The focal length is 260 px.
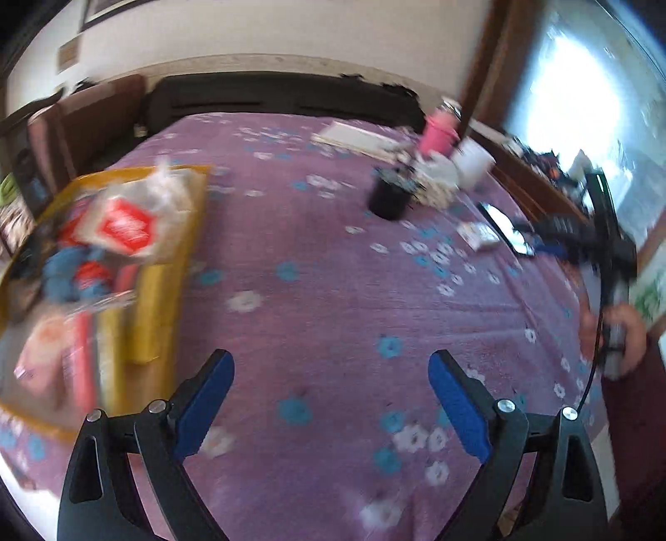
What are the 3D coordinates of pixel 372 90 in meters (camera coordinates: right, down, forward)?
(0.261, -1.206, 1.286)

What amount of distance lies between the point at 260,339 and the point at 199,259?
108 mm

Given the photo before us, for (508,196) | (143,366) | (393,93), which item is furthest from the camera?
(393,93)

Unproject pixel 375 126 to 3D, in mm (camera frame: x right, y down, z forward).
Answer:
(134, -468, 672)

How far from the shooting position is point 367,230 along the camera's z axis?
1.030 feet

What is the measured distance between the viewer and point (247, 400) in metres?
0.155

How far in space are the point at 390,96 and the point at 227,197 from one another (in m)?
1.559

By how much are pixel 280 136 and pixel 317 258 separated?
1.314 ft

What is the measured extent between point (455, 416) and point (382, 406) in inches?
4.07

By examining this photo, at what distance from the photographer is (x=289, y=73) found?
1.183 metres

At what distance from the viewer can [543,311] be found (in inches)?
11.37

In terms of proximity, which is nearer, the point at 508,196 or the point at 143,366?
the point at 143,366

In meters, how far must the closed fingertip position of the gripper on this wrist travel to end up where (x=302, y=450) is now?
0.079

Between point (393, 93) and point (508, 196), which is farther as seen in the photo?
point (393, 93)

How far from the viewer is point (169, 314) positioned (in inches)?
6.41

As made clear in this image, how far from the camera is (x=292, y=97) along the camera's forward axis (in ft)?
4.035

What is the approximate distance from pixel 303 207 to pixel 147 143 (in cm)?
42.5

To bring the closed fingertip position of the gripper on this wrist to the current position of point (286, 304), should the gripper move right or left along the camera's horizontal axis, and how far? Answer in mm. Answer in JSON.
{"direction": "left", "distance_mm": 39}

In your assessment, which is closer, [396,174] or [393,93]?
[396,174]

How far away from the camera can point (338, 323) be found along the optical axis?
214 mm

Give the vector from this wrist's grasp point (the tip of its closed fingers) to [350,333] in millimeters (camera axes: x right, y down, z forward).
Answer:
(16, 10, 79)

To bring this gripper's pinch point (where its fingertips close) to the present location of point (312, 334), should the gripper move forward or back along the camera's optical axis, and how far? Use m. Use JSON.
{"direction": "forward", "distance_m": 0.072}

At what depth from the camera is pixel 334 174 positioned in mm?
406

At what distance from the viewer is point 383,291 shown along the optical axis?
25.0cm

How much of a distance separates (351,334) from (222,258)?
0.143m

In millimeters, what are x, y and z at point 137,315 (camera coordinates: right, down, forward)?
(-139, 25, 144)

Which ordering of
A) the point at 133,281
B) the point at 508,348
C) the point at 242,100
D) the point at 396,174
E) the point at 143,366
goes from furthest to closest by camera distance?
the point at 242,100 → the point at 396,174 → the point at 508,348 → the point at 133,281 → the point at 143,366
